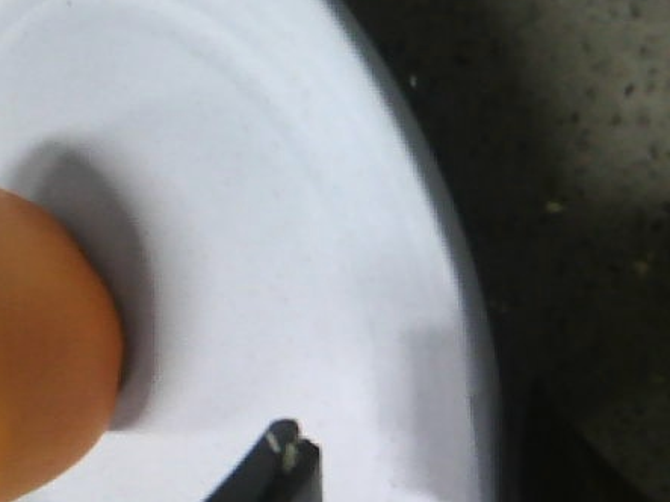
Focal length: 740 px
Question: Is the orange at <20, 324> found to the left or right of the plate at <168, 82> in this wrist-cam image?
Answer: left

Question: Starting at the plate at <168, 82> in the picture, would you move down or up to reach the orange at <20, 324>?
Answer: down

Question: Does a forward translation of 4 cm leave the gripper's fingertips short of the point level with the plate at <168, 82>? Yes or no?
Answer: yes

